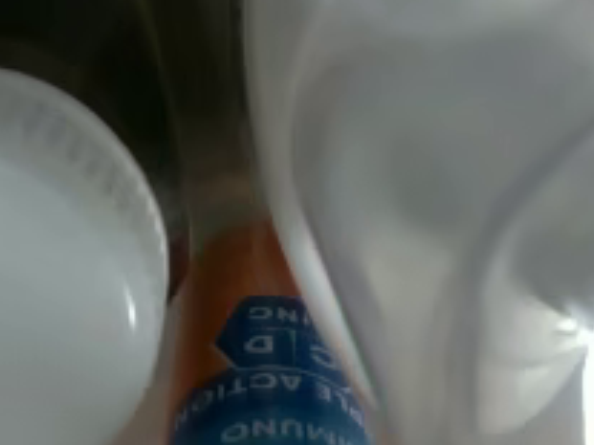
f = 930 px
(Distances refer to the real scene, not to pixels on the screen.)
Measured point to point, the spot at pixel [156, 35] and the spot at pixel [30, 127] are 111 mm apart.
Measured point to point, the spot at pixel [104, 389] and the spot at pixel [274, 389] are 37 mm apart.
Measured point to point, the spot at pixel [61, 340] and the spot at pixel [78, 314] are 2 mm apart.
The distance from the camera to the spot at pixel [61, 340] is 63 mm.
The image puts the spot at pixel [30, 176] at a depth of 60 mm.
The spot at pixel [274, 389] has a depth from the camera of 100 mm.
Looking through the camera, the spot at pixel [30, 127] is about 61 mm away.
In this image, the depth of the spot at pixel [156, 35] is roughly 169 mm.
